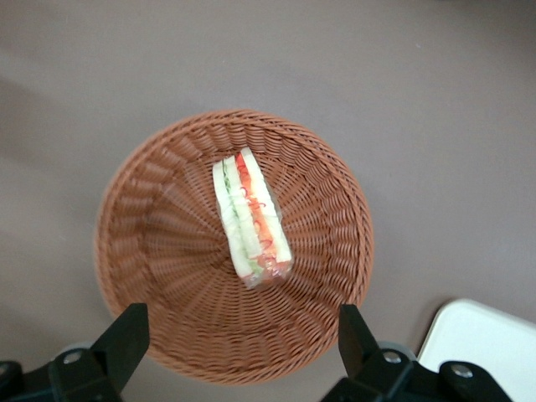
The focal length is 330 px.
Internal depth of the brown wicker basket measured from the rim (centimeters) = 4.6
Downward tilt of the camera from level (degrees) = 87
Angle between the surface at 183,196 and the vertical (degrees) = 90
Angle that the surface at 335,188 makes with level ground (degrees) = 66
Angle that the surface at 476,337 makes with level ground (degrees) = 0
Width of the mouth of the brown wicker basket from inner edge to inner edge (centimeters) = 27.3
